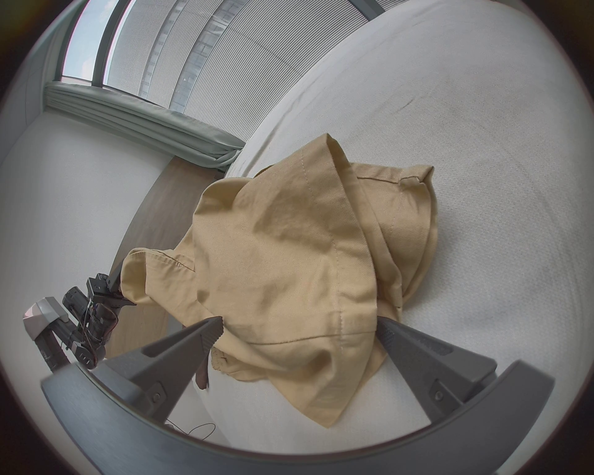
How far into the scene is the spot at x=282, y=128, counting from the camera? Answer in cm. 42.3 cm
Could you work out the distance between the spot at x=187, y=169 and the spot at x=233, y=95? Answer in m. 0.659 m
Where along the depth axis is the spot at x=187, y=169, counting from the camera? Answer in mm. 1053 mm
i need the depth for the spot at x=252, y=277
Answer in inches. 4.0 in
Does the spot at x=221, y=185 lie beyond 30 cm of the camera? No
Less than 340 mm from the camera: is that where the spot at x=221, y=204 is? Yes
